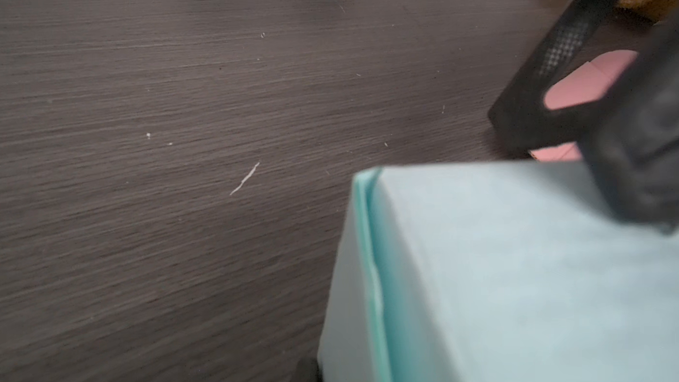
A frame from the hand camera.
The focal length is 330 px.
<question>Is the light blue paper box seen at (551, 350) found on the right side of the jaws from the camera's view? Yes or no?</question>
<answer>Yes.</answer>
